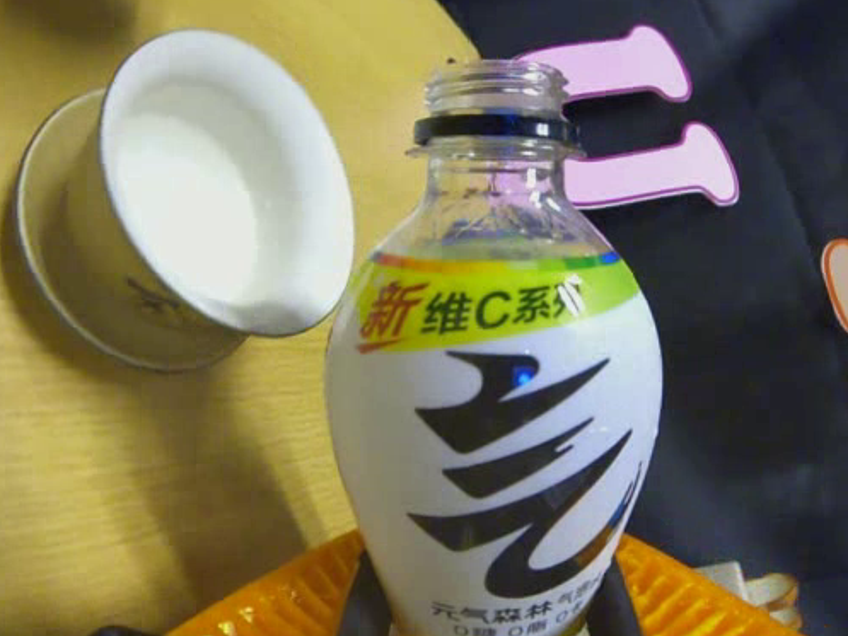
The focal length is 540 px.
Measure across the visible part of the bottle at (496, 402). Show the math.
Real size ≈ 5.7 cm
Edges: (328, 402), (659, 402)
Apparent size = 659 - 328 = 331 px
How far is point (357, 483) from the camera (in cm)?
9.3
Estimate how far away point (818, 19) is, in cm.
61.1
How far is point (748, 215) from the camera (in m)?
0.650
